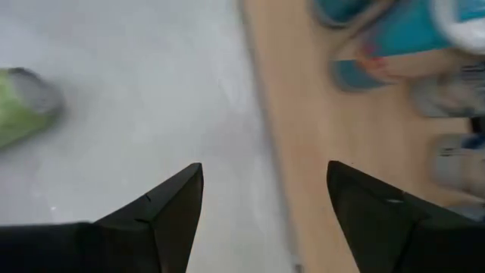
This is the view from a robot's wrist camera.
lateral delta fingertips to the can at <31, 101>
a) left by 8.5 in
b) right by 8.5 in
a)
How much more must the gripper move forward for its fingers to be level with the can at <31, 101>?
a) 8.0 in
b) 5.4 in
b)
In the gripper's own frame, where vertically is the can at <31, 101> compared with the gripper's line of pointing?
Up by 0.2 in.
